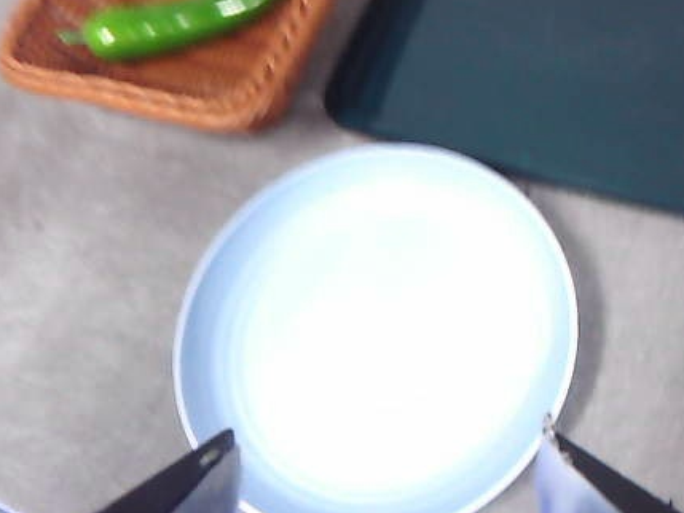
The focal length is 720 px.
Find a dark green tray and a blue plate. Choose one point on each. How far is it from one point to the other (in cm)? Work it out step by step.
Dark green tray: at (616, 72), depth ≈ 37.7 cm
Blue plate: at (377, 341), depth ≈ 36.5 cm
Gap across the image ≈ 18.8 cm
Depth gap = 37.7 − 36.5 = 1.2 cm
Distance = √(gap across the image² + depth gap²) = √(18.8² + 1.2²) = 18.8 cm
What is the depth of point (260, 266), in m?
0.40
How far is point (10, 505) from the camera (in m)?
0.39
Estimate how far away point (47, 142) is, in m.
0.47
